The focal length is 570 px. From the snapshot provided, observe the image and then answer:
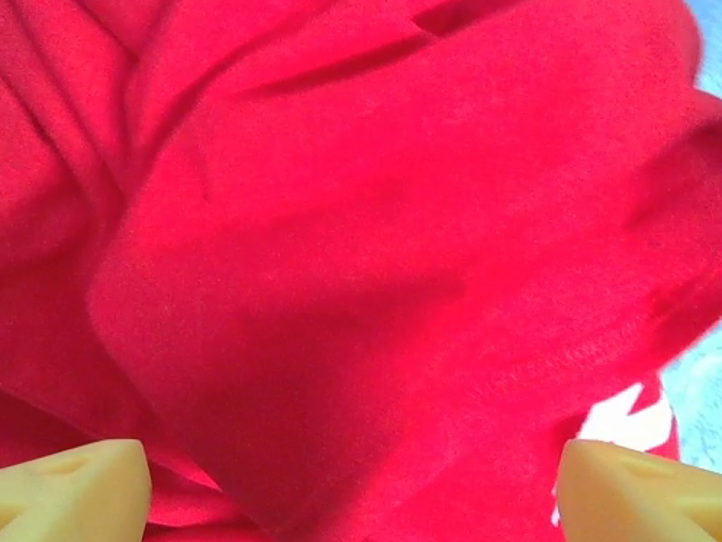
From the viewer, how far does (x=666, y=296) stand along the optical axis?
0.158 metres

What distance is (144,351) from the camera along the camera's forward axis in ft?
0.369

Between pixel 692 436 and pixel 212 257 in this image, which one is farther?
pixel 692 436

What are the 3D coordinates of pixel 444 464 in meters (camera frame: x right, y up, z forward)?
(0.021, -0.048, 0.144)

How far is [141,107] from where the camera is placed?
0.449ft

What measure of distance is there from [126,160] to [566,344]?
4.98 inches

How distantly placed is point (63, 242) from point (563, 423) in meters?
0.157

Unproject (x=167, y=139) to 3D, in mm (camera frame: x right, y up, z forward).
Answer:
(-47, 32, 136)

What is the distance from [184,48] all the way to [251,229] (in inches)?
1.97

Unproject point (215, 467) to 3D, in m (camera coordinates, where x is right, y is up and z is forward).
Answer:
(-0.030, -0.041, 0.117)

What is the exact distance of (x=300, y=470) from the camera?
12.2 cm

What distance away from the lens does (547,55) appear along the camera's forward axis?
13.0 centimetres

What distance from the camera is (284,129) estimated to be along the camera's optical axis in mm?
123

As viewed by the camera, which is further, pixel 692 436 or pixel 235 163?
pixel 692 436

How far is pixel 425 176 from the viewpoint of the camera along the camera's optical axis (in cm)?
12.8

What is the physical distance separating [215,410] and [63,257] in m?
0.079

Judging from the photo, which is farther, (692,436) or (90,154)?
(692,436)

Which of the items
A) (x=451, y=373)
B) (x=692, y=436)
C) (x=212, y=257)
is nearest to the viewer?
(x=212, y=257)

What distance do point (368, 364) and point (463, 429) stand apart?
1.48 inches

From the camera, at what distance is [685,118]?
0.471ft

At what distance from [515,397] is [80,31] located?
0.488 ft

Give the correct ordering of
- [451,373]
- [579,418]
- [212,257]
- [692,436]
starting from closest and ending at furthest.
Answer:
[212,257]
[451,373]
[579,418]
[692,436]

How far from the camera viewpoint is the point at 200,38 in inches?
5.25
